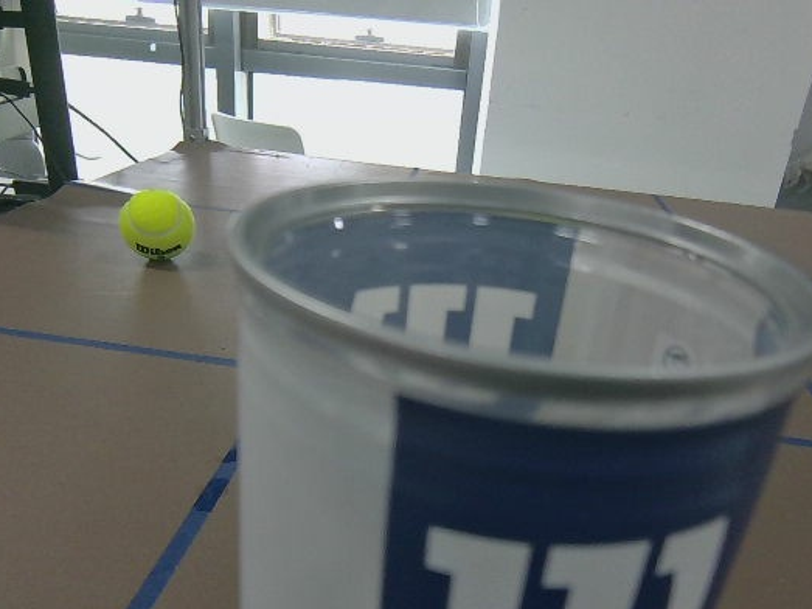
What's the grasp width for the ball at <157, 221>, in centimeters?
My estimate is 6 centimeters.
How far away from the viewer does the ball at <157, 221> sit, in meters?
Roughly 0.67 meters from the viewpoint.
